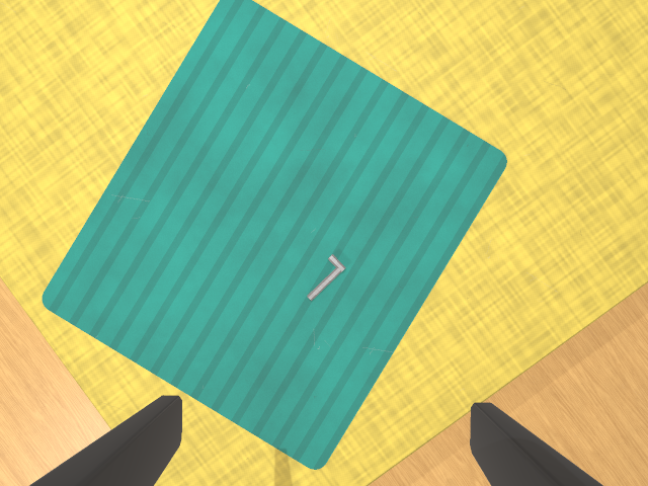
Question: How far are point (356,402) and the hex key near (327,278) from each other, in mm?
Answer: 97 mm

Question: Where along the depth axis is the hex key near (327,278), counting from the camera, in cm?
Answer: 33.2 cm

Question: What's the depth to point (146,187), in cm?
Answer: 33.7 cm

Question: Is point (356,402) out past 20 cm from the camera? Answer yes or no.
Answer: yes

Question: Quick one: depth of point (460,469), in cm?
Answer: 101.6 cm

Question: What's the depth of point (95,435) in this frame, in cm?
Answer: 102.0 cm

